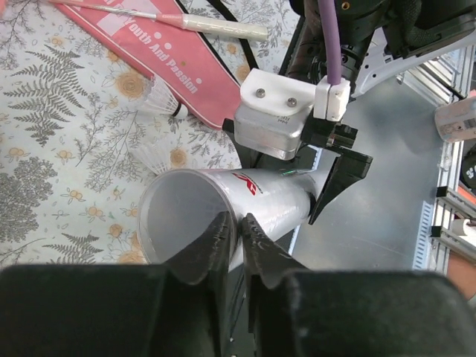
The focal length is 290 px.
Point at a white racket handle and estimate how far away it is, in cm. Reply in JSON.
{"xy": [194, 22], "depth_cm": 50.8}
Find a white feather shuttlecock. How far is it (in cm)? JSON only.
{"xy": [162, 158], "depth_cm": 48.3}
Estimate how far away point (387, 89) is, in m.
0.740
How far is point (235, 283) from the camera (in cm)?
50.3
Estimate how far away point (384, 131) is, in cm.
71.4
